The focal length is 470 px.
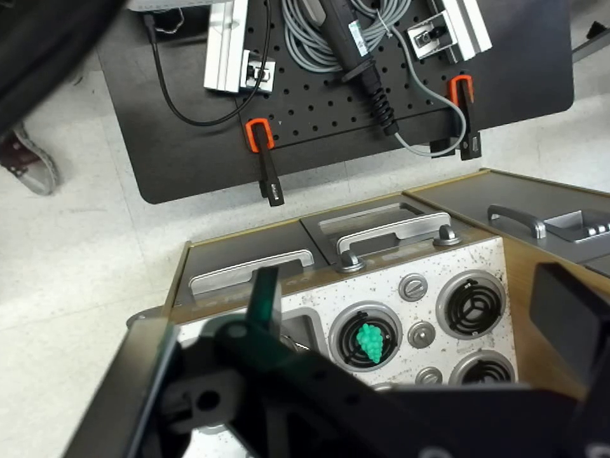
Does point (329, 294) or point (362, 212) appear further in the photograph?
point (362, 212)

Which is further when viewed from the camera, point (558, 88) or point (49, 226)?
point (49, 226)

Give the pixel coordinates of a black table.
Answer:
(328, 146)

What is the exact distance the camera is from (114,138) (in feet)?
4.03

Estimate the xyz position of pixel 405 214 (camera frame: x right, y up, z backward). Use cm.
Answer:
(23.9, 3.4, -109.3)

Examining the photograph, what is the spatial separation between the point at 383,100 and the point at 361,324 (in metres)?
0.38

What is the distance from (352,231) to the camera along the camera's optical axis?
42.06 inches

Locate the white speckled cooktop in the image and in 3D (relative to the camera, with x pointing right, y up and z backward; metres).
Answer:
(380, 287), at (0.135, -0.103, -0.820)

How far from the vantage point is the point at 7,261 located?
127.8 centimetres

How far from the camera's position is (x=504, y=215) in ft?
2.94

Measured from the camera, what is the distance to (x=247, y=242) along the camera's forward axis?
1190 mm

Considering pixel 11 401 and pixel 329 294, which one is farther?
pixel 11 401

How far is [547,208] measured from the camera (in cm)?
89.5

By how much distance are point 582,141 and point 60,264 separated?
1.59 metres

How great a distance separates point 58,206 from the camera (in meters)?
1.26

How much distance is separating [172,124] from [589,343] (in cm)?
70.2

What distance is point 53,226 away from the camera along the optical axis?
4.167 ft

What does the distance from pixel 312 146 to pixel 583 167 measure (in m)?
1.12

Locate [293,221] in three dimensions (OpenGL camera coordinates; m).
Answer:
(-0.032, 0.022, -1.291)
